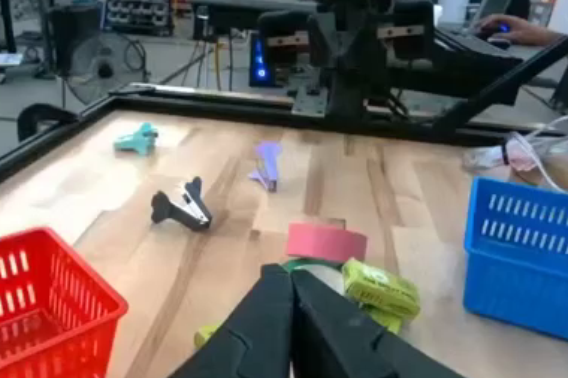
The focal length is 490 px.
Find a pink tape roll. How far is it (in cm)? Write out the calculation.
Location: (328, 244)
Edge pixels: (289, 238), (366, 249)
Size in the image = √((366 − 289)² + (249 − 238)²) = 78 px
Actual size ≈ 5.8 cm
Depth = focal length × actual size / size in the image = 490 × 5.8 / 78 = 36.4 cm
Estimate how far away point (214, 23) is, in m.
1.114
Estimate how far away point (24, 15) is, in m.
3.897
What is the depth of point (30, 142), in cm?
57.4
